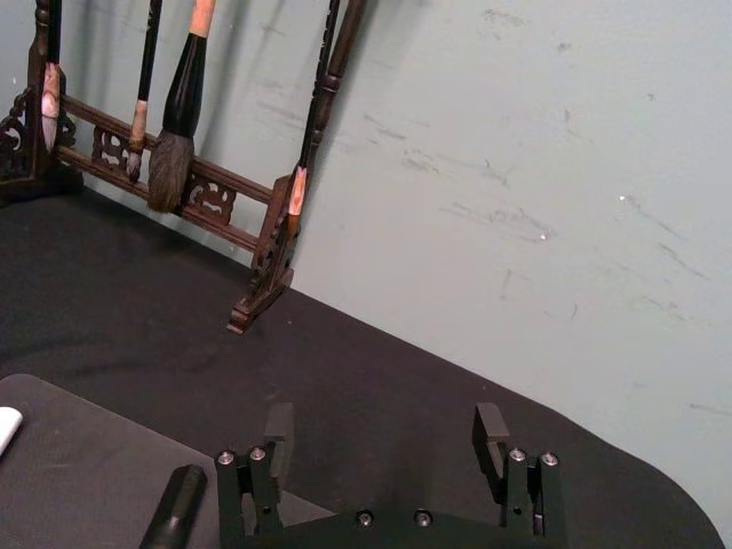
Out of point (329, 404) and the mat at (69, 469), the one further from the camera is point (329, 404).
A string stretched from the mat at (69, 469) to point (507, 233) would measure 33.3 cm.
The distance between the lens and point (378, 460) is 30.2 cm.
